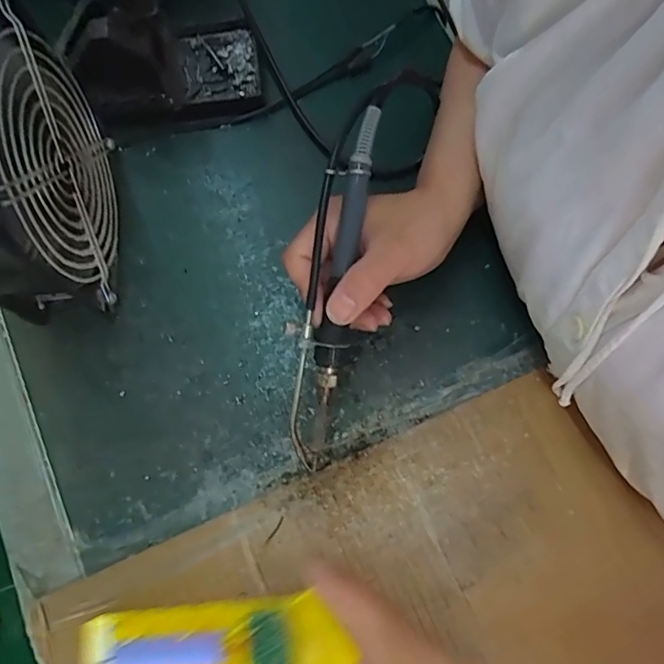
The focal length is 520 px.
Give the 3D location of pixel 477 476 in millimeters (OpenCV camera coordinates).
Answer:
(92, 92, 323)

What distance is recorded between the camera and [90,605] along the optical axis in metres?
0.304

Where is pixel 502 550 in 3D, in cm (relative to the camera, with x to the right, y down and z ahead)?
(10.4, 13.4, 30.9)

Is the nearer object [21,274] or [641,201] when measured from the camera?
[641,201]

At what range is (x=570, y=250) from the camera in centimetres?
25.4

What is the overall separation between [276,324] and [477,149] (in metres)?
0.171

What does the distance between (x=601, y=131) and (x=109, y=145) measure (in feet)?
1.021

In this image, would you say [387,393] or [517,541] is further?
[387,393]

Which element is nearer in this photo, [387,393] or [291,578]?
[291,578]

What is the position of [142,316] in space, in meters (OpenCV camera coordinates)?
(-0.131, -0.010, 0.367)

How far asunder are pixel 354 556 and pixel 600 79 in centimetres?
27.8

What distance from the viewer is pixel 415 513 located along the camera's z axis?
1.046 feet

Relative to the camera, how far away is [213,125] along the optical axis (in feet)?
1.326

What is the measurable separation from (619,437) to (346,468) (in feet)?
0.520

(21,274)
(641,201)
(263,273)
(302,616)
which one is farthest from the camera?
(263,273)

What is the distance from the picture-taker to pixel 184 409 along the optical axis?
35.0 cm

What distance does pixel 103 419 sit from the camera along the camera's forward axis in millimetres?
344

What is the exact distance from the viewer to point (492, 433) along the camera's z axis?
332mm

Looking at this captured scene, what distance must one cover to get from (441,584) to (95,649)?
201mm

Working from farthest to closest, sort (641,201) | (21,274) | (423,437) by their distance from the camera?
(423,437) > (21,274) > (641,201)

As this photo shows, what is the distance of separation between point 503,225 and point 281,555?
24.2 cm

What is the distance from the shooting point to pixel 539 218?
10.64 inches

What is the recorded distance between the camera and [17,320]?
1.105ft
